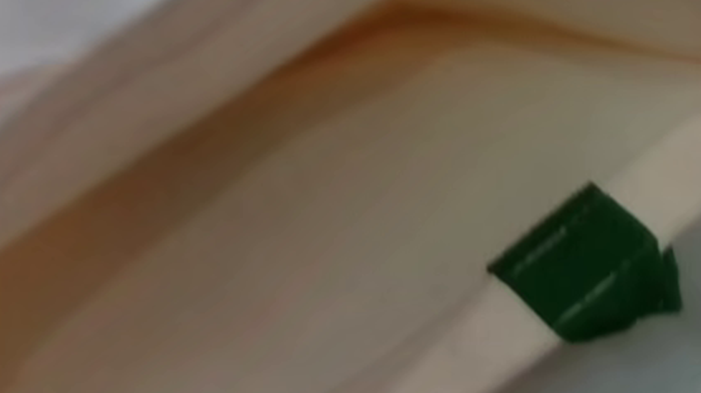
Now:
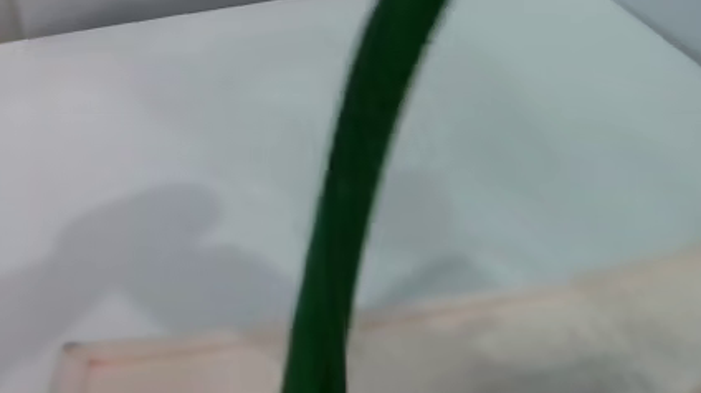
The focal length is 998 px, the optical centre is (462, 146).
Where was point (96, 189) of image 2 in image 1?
out of view
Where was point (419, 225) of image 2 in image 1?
[69, 9]
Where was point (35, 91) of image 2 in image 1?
out of view
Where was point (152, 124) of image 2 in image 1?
out of view
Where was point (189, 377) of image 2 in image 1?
out of view
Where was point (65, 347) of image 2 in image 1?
out of view
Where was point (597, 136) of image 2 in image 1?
out of view
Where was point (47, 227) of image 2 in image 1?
out of view
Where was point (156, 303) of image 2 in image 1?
out of view
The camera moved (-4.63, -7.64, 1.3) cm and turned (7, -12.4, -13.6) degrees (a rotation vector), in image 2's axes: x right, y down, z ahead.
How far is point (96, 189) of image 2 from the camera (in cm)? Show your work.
Match in image 1: out of view, so can't triangulate
Depth by eye ≈ 55.6 cm
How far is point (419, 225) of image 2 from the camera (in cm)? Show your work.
Match in image 1: (69, 9)
Lens distortion: small
Corrected for the turn = (69, 9) rotated by (-7, 12.4, 13.6) degrees = (330, 77)
Parallax in y = 77 - 225 = -148 px
Pixels from centre = 77 - 146 = -69 px
Depth = (focal length × move down - pixels from centre × move ahead) / parallax = (998 × (-7.64) - (-69) × 1.3) / (-148) = (-7624.72 - (-89.7)) / (-148) = -7535.02 / (-148) = 50.9 cm
